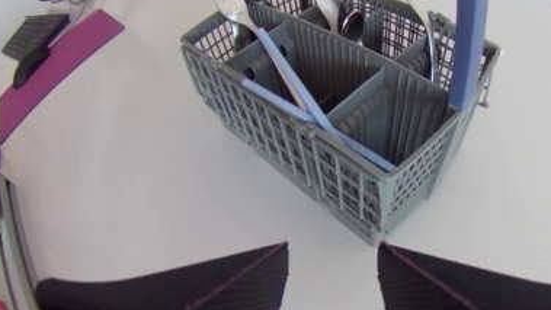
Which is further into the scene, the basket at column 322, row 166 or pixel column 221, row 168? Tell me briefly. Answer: Pixel column 221, row 168, by depth.
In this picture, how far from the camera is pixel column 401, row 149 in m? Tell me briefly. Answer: Looks like 0.240 metres.
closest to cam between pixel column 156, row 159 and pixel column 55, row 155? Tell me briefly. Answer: Closer: pixel column 156, row 159
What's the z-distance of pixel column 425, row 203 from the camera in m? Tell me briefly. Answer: Close to 0.261 metres.
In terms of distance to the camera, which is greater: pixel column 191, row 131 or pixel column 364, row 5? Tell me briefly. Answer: Pixel column 191, row 131, I'd say.
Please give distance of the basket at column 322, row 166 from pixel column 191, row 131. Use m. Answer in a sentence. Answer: I'd say 0.208 metres.
